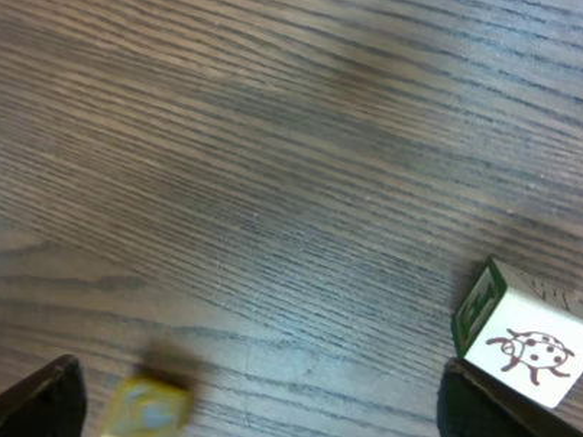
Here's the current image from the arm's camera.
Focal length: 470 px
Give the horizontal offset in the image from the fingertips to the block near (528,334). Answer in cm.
Right 7.9 cm.
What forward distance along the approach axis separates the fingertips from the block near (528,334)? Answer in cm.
3.8 cm.
